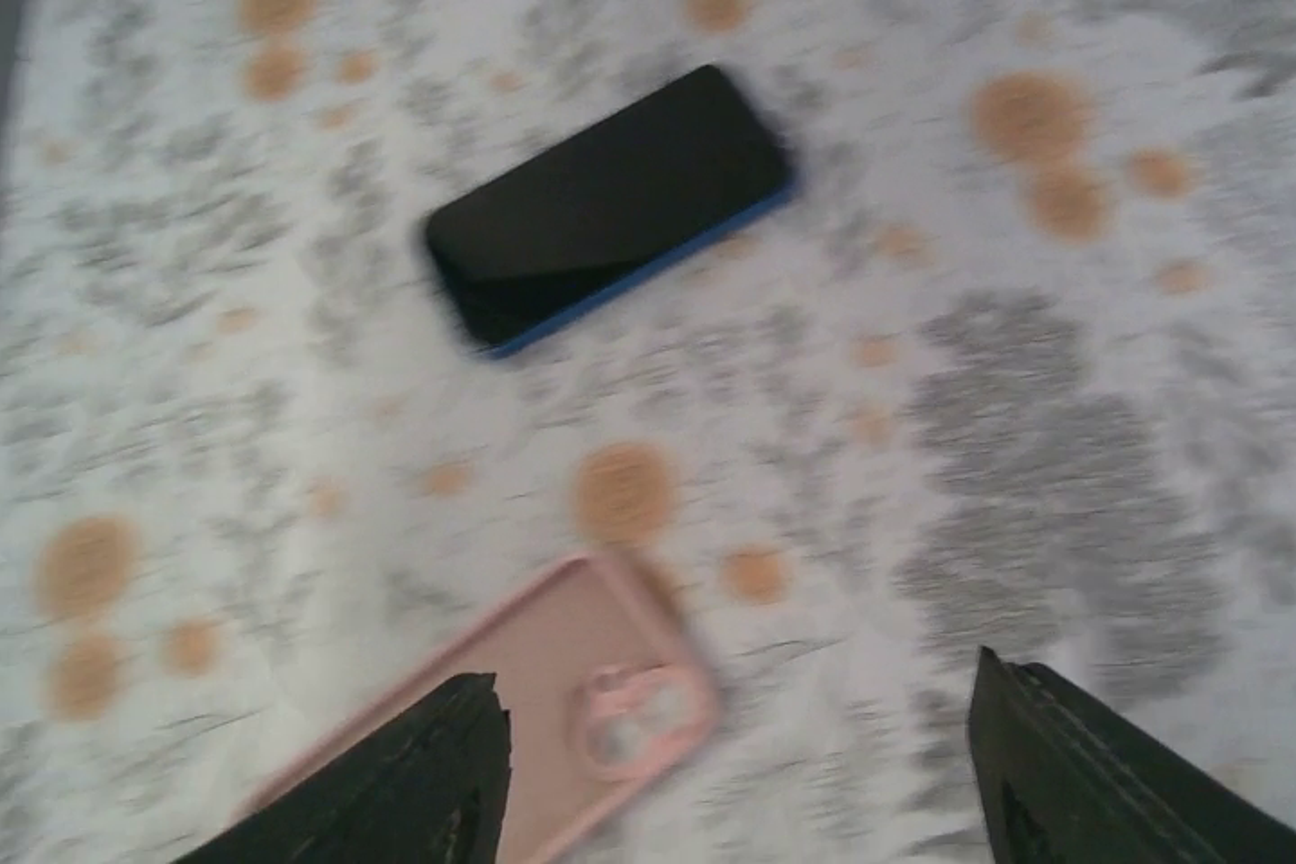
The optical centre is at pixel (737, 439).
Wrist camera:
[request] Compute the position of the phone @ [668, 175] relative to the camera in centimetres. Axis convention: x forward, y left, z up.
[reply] (30.6, 2.7, 10.5)
